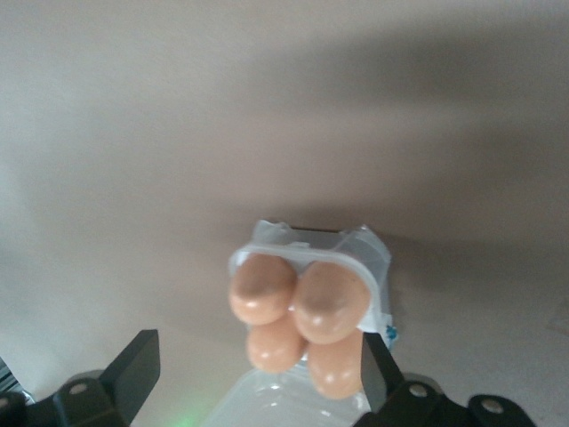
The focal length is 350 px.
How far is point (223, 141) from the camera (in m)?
0.235
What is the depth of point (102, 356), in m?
0.568
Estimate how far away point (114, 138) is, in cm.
29.2
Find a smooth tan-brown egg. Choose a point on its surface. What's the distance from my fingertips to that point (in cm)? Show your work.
Where the fingertips would meet: pixel (264, 340), depth: about 16.4 cm
Smooth tan-brown egg: pixel (331, 300), depth: about 18.3 cm
Forward = object depth - fingertip depth = 18.3 - 16.4 = 1.9 cm
Right of the fingertips: about 3.4 cm
Down from the fingertips: about -1.4 cm
Total distance = sqrt(forward^2 + right^2 + down^2) = sqrt(1.9^2 + 3.4^2 + (-1.4)^2) = 4.1 cm
